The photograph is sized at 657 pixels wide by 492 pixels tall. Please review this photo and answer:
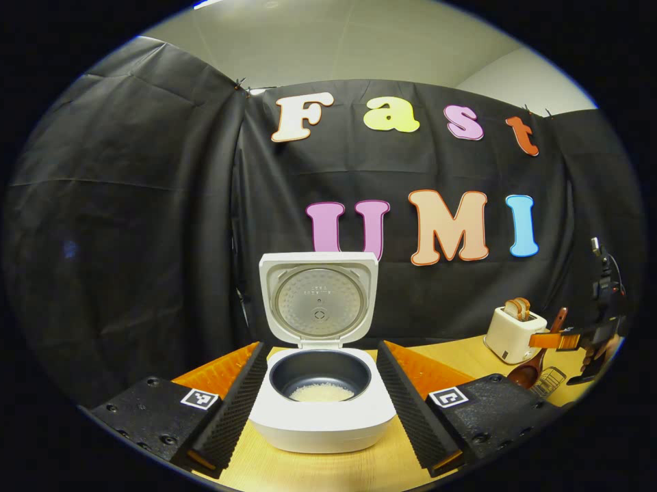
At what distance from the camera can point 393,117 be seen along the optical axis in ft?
2.374

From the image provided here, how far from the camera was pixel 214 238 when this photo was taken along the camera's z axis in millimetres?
674

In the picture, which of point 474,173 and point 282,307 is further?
point 474,173

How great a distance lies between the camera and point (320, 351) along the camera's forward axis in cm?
43.0

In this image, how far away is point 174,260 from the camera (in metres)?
0.497

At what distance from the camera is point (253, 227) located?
0.778 m

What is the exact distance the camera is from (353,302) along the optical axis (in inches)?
17.31

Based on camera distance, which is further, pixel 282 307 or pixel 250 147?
pixel 250 147

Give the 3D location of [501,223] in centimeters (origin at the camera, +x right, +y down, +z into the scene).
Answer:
(69.4, -10.3, 66.7)

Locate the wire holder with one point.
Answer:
[546,383]

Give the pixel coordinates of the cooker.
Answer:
(321, 403)

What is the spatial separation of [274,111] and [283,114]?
2.32 inches

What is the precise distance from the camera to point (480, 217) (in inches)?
26.62

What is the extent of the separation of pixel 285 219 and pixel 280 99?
2.282 ft

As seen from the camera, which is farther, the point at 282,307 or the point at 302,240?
the point at 302,240

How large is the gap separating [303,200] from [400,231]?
0.377 meters

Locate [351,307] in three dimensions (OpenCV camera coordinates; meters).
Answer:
(0.049, 0.146, 0.443)

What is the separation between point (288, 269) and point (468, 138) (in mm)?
894

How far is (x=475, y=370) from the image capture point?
436 mm
